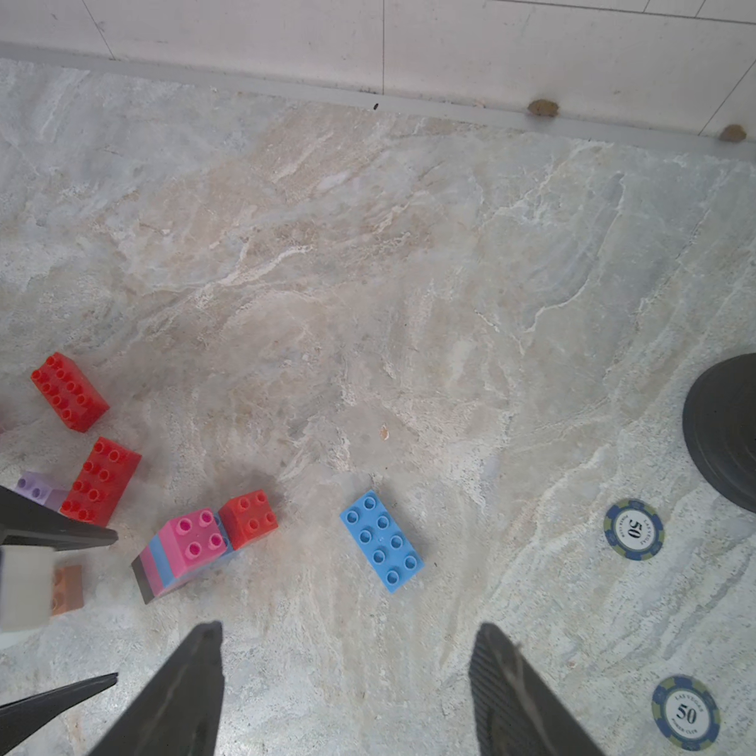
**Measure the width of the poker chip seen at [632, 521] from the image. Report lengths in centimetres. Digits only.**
4.1

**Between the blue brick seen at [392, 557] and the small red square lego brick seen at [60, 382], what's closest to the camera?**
blue brick

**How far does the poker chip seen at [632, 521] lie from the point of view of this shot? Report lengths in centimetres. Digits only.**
31.3

